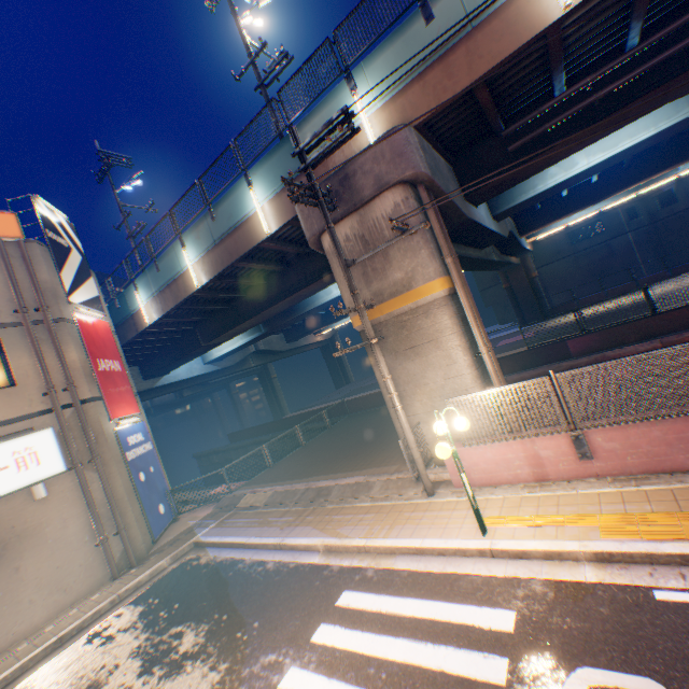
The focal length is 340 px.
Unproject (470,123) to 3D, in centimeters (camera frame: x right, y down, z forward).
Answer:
(400, -699, 1089)

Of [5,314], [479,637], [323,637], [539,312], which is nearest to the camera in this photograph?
[479,637]

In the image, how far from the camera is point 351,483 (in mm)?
10781

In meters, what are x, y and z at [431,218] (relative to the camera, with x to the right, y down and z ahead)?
(2.40, -3.50, 9.54)

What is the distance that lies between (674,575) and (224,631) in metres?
7.57

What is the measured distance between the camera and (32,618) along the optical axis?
31.1ft

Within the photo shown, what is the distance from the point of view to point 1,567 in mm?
9312

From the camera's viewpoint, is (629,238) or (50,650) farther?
(629,238)

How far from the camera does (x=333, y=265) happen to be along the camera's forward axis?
11000mm

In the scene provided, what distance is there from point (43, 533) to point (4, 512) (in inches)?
46.1

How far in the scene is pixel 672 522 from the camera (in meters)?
5.12

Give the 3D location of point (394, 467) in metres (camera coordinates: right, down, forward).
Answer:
(1.58, 3.89, 10.88)

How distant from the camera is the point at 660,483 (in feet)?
19.7

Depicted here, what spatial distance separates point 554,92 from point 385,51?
5.11 m

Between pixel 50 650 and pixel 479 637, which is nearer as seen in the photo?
pixel 479 637

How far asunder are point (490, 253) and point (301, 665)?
22.6 meters

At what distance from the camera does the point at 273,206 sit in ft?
41.8

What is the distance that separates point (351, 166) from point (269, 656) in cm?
1124

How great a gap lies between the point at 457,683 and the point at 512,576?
1.88m

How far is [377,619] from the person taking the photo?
5.68m

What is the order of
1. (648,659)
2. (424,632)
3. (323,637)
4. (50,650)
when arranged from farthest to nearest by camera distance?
(50,650) > (323,637) > (424,632) > (648,659)

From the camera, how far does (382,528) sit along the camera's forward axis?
26.2ft

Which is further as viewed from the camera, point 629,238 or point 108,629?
point 629,238
